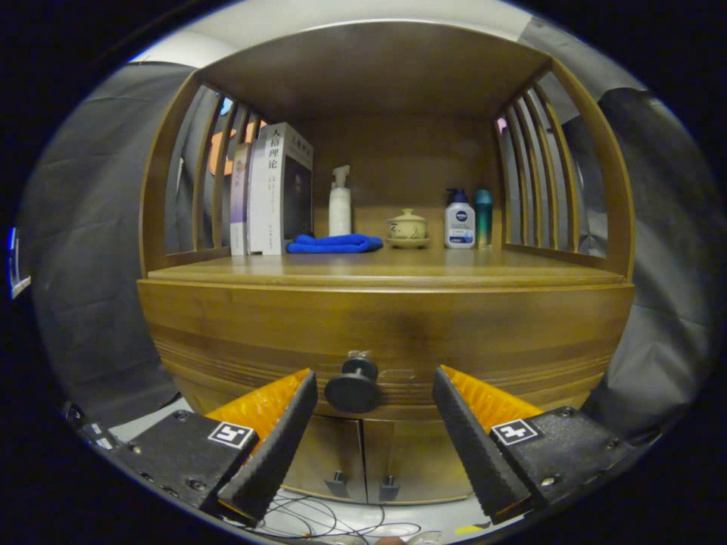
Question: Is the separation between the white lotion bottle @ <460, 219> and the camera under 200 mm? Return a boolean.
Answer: False

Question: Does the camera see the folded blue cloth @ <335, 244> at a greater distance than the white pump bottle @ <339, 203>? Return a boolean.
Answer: False

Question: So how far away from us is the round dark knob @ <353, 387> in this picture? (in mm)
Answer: 149 mm.

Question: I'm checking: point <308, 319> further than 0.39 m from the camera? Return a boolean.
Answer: False

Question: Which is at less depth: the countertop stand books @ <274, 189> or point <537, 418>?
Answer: Point <537, 418>.

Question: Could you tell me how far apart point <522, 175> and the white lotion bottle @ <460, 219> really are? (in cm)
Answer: 17.0 cm.

